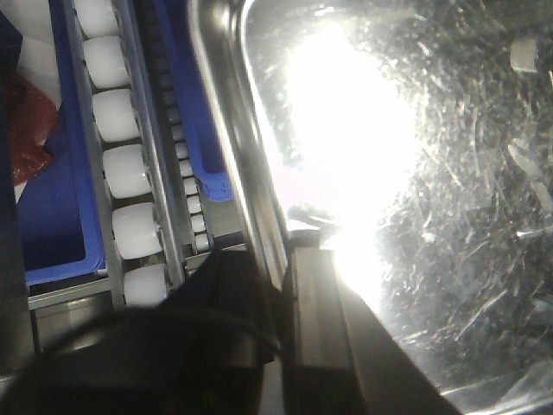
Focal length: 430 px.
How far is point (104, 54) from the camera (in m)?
0.287
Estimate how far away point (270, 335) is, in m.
0.095
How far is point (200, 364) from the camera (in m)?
0.071
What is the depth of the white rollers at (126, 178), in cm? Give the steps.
Real size ≈ 3.4 cm
Edge pixels: (120, 146), (131, 197)
Size in the image = √((131 - 120)² + (197 - 146)²) = 52 px
Depth = focal length × real size / size in the image = 430 × 3.4 / 52 = 28.1 cm
